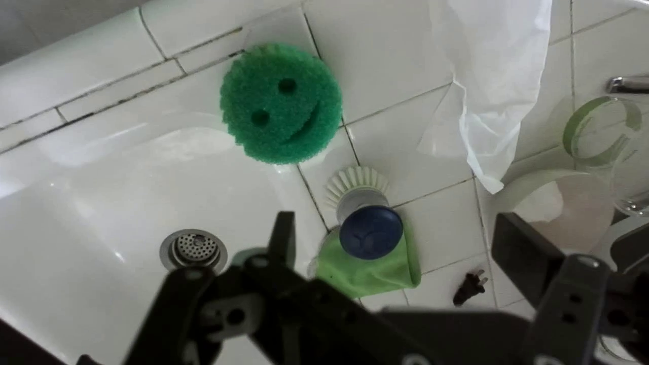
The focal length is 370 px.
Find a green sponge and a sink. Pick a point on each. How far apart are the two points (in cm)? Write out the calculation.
Green sponge: pixel (283, 106), depth ≈ 29.8 cm
Sink: pixel (126, 213), depth ≈ 59.1 cm
Offset across the image ≈ 30.4 cm
Depth offset = 59.1 − 29.8 = 29.3 cm
Distance = √(offset across the image² + depth offset²) = √(30.4² + 29.3²) = 42.2 cm
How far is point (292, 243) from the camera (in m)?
0.141
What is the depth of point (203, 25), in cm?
29.8
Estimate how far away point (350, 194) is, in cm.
35.3
